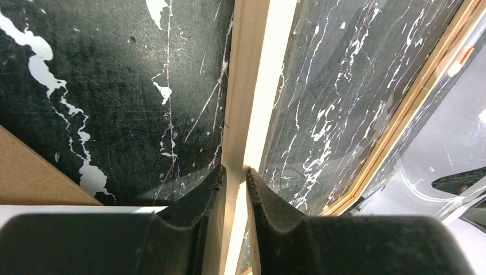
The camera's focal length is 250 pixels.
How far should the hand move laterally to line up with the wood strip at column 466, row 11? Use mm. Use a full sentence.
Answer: Centering the tool tip on the wood strip at column 466, row 11 calls for a sideways translation of 264 mm to the right.
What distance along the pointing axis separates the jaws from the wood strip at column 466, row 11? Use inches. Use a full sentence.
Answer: The fingertips would draw even with the wood strip at column 466, row 11 after a forward move of 8.3 in.
